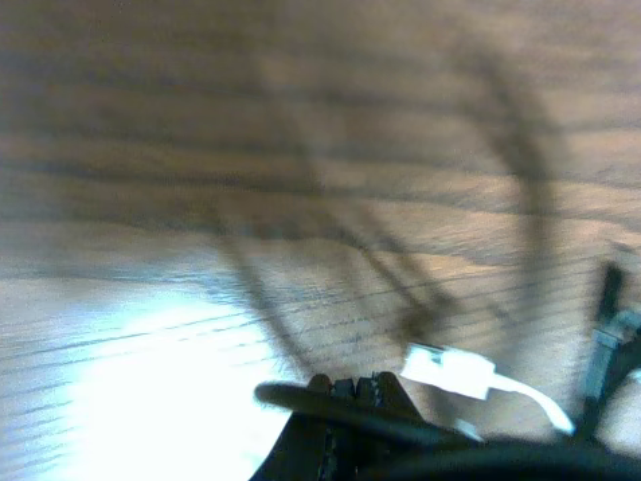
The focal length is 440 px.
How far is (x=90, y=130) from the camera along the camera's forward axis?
111 mm

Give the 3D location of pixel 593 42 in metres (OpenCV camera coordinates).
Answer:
(0.104, -0.076, 0.158)

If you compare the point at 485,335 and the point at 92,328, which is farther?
the point at 485,335

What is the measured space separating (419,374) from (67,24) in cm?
15.2

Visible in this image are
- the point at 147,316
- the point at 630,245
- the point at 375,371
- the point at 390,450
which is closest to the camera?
the point at 390,450

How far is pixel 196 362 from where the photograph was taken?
0.436 feet

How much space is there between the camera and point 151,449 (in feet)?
0.439

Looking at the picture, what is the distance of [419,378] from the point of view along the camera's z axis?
16.4 cm

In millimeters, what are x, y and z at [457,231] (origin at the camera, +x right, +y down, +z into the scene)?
(50, -3, 155)

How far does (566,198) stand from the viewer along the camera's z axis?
170mm

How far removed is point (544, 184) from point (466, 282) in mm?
50

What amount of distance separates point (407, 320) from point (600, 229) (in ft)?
0.326

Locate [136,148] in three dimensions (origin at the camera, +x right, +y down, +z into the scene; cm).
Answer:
(-4.7, -2.4, 11.5)

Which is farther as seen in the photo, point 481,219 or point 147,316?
point 481,219

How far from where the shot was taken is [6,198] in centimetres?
10.8

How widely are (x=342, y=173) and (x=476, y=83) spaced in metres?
0.057

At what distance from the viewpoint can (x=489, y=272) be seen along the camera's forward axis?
0.164m

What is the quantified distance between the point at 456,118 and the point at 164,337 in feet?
0.378

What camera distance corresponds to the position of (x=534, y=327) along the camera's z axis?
17.9cm

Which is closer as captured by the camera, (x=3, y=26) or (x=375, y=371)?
(x=3, y=26)

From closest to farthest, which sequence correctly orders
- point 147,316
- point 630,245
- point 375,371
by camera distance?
point 147,316, point 375,371, point 630,245

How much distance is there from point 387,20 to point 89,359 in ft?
0.424

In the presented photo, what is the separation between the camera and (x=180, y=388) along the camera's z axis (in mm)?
133
